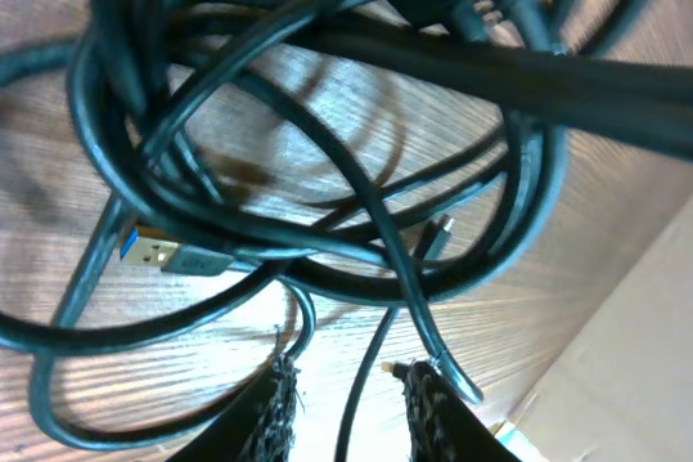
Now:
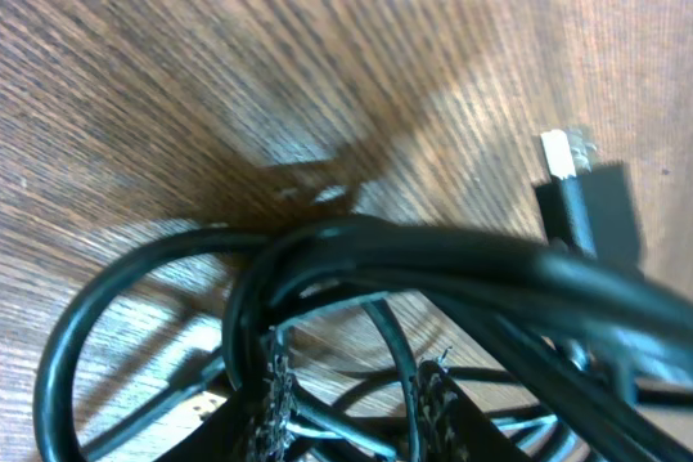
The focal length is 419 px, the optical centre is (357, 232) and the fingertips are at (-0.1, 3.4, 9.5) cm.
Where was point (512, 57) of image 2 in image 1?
out of view
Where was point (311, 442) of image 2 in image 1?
[279, 265]
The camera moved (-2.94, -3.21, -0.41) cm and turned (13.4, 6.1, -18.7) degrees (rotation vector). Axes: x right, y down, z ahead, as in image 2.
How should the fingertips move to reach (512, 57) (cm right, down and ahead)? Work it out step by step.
Same point in image 1: out of view, so can't triangulate
Depth ≈ 10.9 cm
Right of the camera = (x - centre x) × depth / focal length = (512 - 357) × 10.9 / 419 = 4.0 cm
Down from the camera = (y - centre y) × depth / focal length = (57 - 232) × 10.9 / 419 = -4.6 cm
Offset = (right, down, depth) - fingertips = (4.0, -4.6, 10.9) - (-0.1, 3.4, 9.5) = (4.1, -8.0, 1.4) cm
Between the fingers? no
